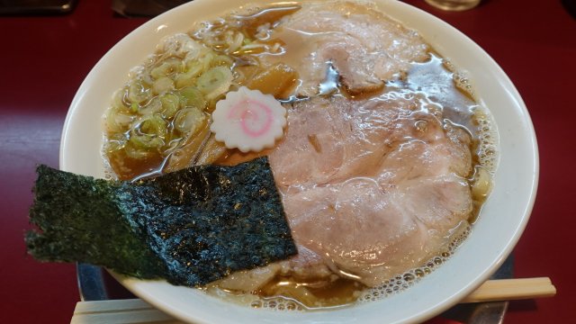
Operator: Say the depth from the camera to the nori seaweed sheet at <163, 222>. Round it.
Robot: Roughly 26 centimeters.
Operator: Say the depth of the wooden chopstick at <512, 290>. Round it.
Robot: Roughly 27 centimeters.
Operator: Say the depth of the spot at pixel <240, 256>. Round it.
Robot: Roughly 26 centimeters.
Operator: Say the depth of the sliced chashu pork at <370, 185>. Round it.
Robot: Roughly 28 centimeters.
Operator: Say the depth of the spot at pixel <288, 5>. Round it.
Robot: Roughly 36 centimeters.
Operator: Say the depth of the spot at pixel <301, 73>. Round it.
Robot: Roughly 33 centimeters.
